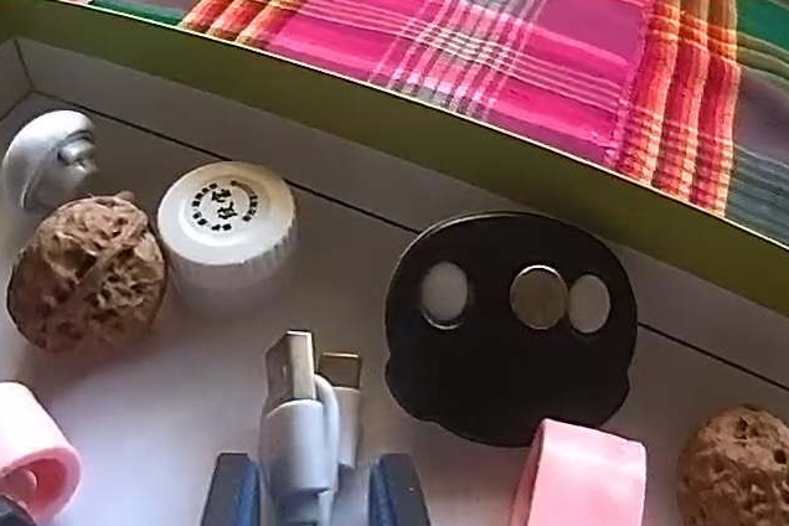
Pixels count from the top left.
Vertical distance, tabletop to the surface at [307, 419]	2 centimetres
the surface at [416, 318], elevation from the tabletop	2 centimetres
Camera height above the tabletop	13 centimetres
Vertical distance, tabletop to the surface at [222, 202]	2 centimetres
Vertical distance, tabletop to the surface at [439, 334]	2 centimetres
